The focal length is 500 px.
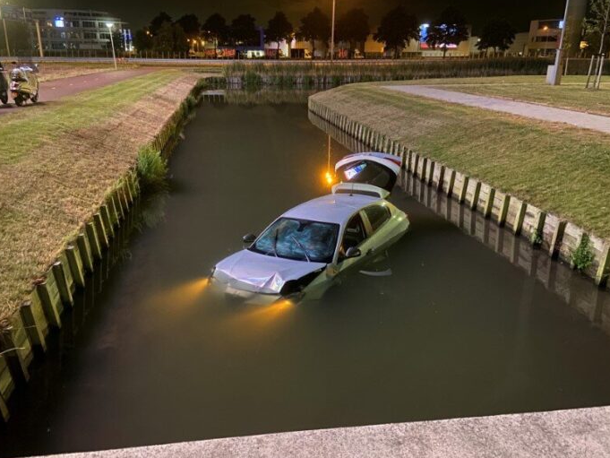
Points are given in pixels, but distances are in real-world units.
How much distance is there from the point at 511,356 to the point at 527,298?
2529 millimetres

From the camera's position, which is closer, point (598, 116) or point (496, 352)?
point (496, 352)

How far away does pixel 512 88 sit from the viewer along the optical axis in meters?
34.4

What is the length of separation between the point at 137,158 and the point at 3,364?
13.2 m

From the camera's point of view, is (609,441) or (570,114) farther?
(570,114)

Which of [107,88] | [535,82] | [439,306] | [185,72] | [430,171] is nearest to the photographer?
[439,306]

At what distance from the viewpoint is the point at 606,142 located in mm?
14959

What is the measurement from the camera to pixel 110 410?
678 centimetres

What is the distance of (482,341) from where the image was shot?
845cm

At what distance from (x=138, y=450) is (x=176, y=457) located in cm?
38

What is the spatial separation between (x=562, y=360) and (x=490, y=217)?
726 centimetres

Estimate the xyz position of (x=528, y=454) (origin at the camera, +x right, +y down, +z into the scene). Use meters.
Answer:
(1.87, 1.89, 4.25)

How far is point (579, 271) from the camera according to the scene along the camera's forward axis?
10.8m

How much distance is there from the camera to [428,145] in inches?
819

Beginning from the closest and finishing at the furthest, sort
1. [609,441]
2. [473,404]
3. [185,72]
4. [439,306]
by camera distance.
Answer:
[609,441] → [473,404] → [439,306] → [185,72]

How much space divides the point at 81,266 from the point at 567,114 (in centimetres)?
1940

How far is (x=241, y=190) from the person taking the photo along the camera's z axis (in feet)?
59.0

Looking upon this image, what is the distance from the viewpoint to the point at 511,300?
10.1m

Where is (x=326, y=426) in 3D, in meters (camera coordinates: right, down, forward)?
(0.27, 2.53, 6.43)

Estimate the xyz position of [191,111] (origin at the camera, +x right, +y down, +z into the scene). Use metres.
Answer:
(-9.14, -9.41, 40.22)

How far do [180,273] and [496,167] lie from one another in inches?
421

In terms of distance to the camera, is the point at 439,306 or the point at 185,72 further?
the point at 185,72

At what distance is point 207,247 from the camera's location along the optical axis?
40.9 feet
